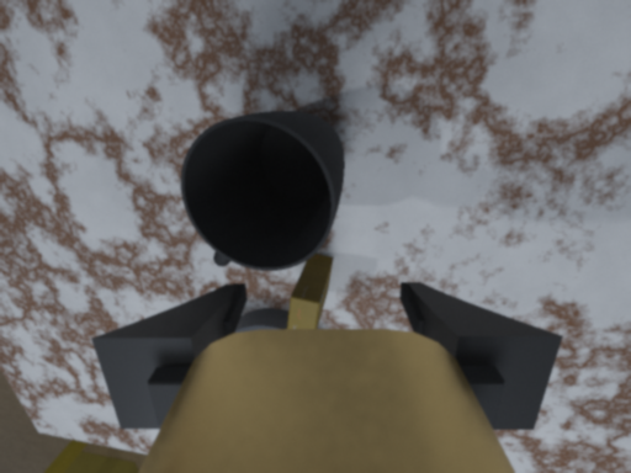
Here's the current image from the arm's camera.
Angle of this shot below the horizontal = 62°
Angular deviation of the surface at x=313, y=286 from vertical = 0°
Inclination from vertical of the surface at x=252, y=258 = 1°
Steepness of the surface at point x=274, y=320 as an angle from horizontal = 89°
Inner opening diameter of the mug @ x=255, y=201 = 7 cm
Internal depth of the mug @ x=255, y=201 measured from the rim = 9 cm
